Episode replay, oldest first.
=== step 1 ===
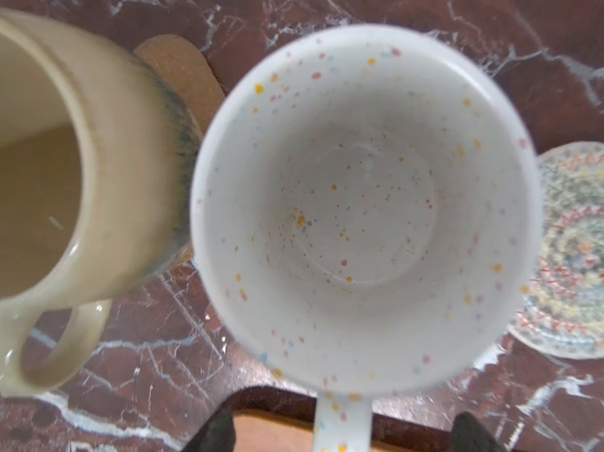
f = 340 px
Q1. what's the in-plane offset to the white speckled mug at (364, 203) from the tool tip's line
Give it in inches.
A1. right by 0.6 in and up by 0.9 in

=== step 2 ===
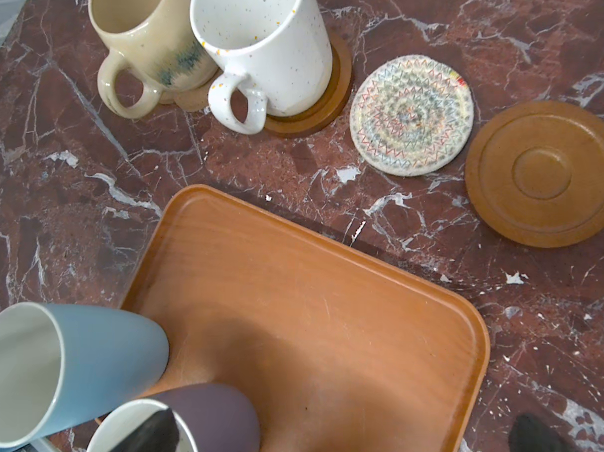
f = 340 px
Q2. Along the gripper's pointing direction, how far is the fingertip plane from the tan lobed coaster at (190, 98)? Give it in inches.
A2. 12.6 in

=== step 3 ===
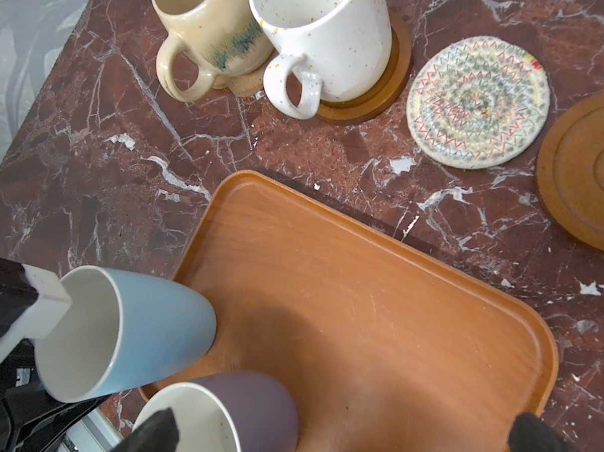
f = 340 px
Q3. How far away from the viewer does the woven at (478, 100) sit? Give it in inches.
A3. 10.5 in

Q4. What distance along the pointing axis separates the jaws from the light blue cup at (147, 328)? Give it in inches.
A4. 4.8 in

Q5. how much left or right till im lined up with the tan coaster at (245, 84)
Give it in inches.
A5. left by 3.6 in

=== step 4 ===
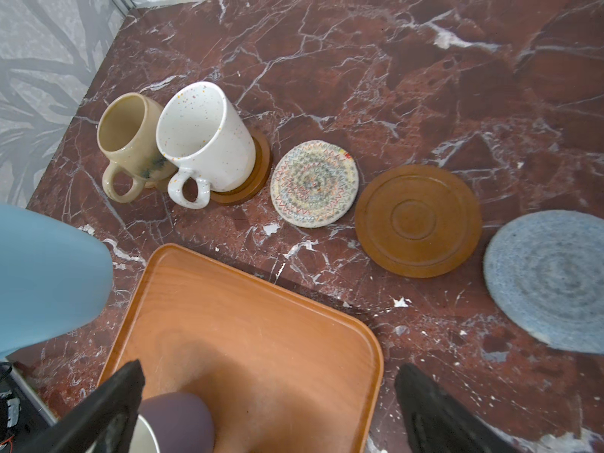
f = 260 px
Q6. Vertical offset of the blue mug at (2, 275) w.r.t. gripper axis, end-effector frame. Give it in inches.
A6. up by 0.5 in

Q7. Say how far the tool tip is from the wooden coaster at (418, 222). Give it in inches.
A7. 9.0 in

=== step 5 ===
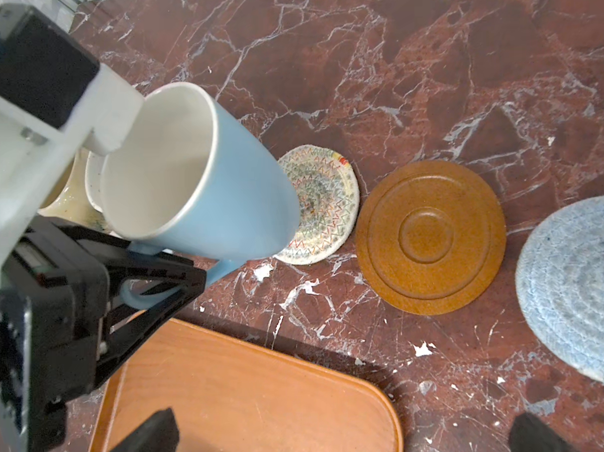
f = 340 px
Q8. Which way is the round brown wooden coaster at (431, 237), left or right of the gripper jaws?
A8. right

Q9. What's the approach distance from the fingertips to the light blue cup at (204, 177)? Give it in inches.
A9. 3.6 in

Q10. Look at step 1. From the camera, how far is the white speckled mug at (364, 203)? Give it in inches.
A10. 6.9 in

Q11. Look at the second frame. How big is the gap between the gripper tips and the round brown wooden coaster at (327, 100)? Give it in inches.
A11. 10.7 in

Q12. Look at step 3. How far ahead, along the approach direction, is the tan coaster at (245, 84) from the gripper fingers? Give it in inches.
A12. 12.6 in

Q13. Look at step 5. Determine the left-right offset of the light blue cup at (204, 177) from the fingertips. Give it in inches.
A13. left by 2.4 in

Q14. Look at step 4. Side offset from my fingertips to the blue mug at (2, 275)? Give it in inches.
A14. left by 5.0 in

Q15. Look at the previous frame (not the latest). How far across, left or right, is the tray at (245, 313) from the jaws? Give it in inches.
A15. left by 0.8 in

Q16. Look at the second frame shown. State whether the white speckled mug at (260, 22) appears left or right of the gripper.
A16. left

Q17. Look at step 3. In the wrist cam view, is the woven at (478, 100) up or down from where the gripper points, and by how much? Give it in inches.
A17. up by 2.2 in

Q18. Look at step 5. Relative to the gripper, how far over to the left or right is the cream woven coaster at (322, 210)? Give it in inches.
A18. left by 0.4 in

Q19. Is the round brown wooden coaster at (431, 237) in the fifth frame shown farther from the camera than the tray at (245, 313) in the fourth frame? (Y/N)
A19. N

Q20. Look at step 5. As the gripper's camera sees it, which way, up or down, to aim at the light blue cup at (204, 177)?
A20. up

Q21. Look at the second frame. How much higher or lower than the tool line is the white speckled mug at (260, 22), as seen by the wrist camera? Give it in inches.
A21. up by 4.4 in

